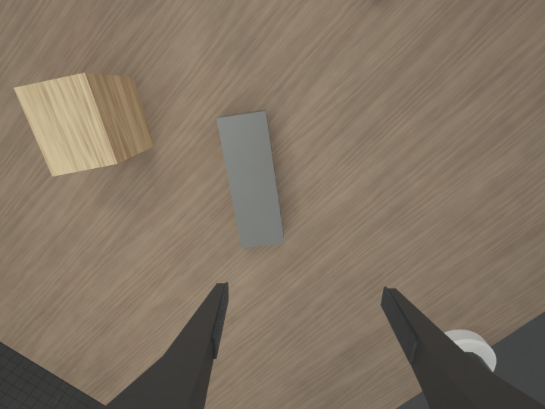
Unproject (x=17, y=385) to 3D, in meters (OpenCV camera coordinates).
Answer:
(-0.432, 0.306, 0.540)

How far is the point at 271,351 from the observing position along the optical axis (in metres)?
0.422

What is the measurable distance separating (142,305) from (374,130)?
341mm

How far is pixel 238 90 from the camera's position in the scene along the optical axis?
31.2cm

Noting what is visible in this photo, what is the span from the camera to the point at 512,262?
379mm

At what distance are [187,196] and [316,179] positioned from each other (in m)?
0.142

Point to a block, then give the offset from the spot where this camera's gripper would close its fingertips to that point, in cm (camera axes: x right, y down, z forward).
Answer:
(251,177), offset (-3.5, -6.5, 17.5)

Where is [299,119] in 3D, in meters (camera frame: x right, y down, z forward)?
(0.027, -0.086, 0.322)

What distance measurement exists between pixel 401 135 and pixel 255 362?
33.8cm

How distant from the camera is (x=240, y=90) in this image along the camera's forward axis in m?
0.312

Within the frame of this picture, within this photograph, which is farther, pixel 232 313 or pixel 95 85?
pixel 232 313

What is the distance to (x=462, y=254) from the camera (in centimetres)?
37.5

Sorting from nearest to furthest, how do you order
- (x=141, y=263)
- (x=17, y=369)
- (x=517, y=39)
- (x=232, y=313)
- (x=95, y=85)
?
(x=95, y=85) → (x=517, y=39) → (x=141, y=263) → (x=232, y=313) → (x=17, y=369)

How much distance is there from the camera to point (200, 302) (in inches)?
15.59

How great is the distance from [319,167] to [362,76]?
0.316 ft

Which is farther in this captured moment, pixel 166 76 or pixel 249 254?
pixel 249 254

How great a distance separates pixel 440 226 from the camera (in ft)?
1.189

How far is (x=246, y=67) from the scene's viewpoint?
12.03 inches
